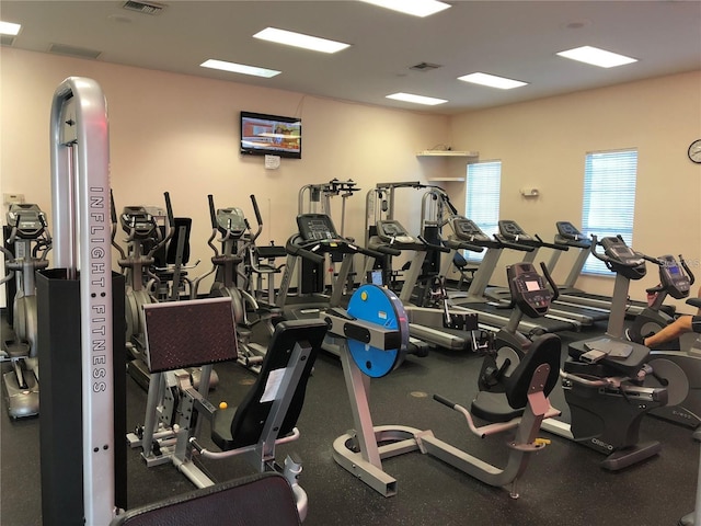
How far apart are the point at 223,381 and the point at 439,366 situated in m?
1.89

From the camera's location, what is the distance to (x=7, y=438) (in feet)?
10.4

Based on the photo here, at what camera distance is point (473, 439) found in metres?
3.34

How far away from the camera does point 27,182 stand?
613 centimetres

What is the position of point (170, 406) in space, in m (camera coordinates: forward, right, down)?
(2.69, -0.90, 0.71)

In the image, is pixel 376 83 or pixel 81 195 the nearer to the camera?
pixel 81 195

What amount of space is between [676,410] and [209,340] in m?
3.15

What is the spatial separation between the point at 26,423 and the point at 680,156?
7398 mm

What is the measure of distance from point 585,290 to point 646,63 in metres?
3.19

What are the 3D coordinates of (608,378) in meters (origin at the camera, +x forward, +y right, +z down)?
(3.03, 1.44, 0.65)

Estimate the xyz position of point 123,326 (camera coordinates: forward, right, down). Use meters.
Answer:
(1.37, -0.57, 0.16)

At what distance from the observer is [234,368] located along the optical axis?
465 cm

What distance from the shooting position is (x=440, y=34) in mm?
5207

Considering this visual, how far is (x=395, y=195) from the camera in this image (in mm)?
9328

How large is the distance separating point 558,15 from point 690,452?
356 centimetres

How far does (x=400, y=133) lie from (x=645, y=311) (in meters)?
5.66

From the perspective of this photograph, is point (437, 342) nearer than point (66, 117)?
No

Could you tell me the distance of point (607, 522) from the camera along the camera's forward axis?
2473 mm

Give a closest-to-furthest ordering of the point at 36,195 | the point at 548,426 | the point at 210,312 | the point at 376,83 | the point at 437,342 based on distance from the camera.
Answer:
the point at 210,312 < the point at 548,426 < the point at 437,342 < the point at 36,195 < the point at 376,83

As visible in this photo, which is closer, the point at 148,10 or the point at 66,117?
the point at 66,117

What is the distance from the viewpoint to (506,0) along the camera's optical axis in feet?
14.2

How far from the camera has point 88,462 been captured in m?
1.21

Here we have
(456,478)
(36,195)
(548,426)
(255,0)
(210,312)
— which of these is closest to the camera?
(210,312)
